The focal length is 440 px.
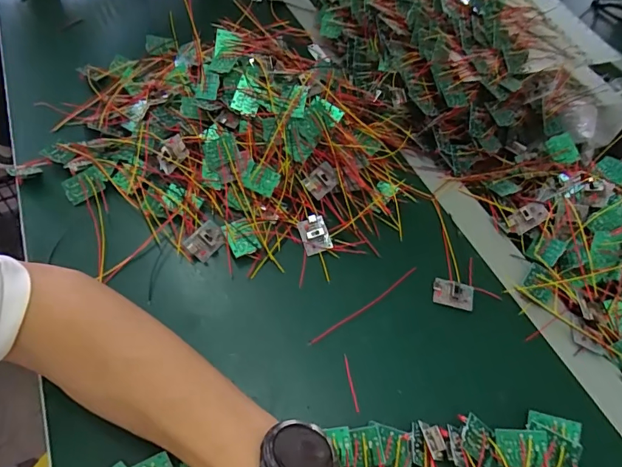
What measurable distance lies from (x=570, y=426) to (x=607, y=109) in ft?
1.490

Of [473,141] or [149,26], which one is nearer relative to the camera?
[473,141]

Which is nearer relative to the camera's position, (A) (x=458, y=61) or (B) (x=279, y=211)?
(B) (x=279, y=211)

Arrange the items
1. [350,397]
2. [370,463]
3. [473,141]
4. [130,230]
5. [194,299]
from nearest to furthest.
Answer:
[370,463], [350,397], [194,299], [130,230], [473,141]

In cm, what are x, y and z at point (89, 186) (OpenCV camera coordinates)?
(-21.8, -4.6, 43.4)

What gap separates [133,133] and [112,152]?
0.031 meters

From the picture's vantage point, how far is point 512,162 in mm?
520

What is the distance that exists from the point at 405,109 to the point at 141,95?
30.1 cm

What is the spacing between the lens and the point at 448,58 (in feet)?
1.708

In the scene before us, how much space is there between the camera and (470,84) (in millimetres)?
514

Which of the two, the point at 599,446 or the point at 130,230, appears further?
the point at 130,230

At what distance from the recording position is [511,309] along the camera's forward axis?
402mm

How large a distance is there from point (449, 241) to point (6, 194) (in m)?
1.291

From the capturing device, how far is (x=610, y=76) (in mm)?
664

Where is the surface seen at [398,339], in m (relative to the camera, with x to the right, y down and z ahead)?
(0.075, 0.092, 0.378)

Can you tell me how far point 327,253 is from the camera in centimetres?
42.0

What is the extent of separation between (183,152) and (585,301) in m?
0.402

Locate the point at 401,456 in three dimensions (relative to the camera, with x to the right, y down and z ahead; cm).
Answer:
(6.5, 15.8, 31.1)

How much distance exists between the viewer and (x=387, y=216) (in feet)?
1.458

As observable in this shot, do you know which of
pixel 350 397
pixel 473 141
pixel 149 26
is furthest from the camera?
pixel 149 26

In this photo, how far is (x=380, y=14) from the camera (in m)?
0.535

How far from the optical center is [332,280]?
1.343ft

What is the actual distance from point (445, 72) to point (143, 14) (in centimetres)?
46.4
